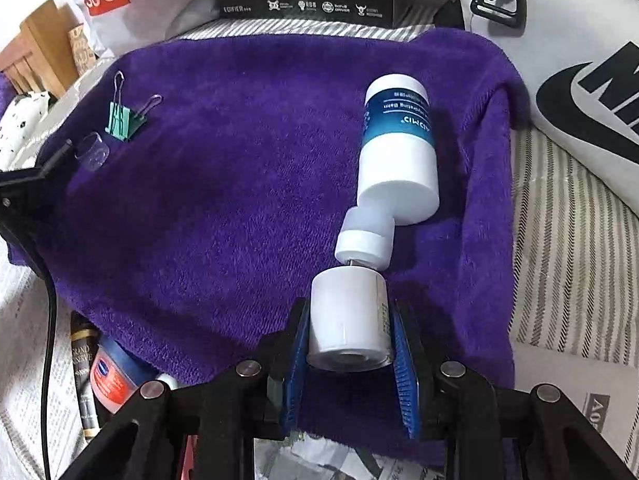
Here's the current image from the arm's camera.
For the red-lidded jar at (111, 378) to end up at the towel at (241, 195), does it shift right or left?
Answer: right
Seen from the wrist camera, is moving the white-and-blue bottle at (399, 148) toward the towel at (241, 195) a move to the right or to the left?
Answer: left
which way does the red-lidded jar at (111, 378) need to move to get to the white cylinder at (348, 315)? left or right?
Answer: right
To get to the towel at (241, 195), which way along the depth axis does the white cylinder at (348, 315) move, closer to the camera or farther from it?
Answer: farther
